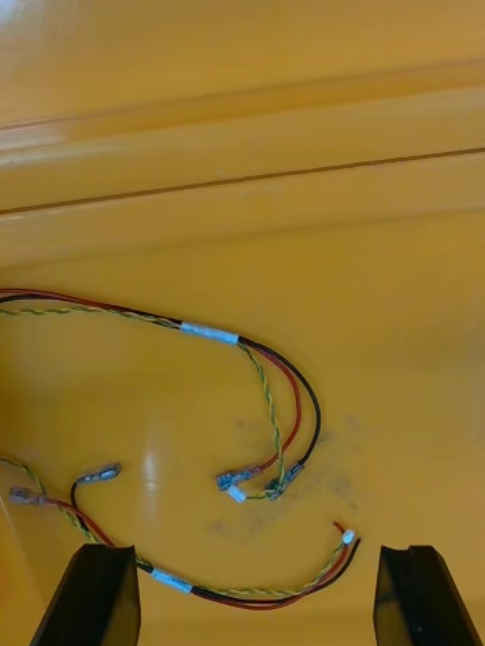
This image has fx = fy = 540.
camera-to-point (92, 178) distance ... 5.5 inches
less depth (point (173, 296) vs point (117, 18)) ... Point (117, 18)
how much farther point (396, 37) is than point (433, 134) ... 1.8 inches
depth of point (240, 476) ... 10.1 inches
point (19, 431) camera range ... 10.0 inches
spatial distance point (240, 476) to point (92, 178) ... 6.5 inches
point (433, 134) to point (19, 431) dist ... 8.5 inches
